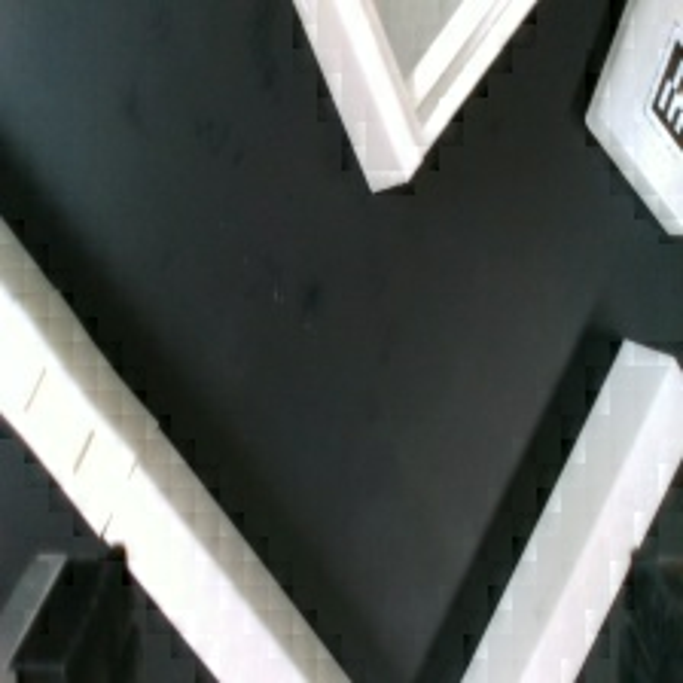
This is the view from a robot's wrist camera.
the surface at [568, 629] depth value: 200 millimeters
the surface at [461, 187] depth value: 212 millimeters
depth offset the surface at [513, 468] relative to the surface at [141, 126]: 32 millimeters
range to the surface at [492, 282]: 217 millimeters
measured depth of the surface at [446, 394]: 218 millimeters
the surface at [330, 83] camera depth: 198 millimeters
3D distance between the surface at [568, 629] and the surface at [461, 187]: 114 millimeters
d(the surface at [492, 282], the surface at [513, 468]): 50 millimeters
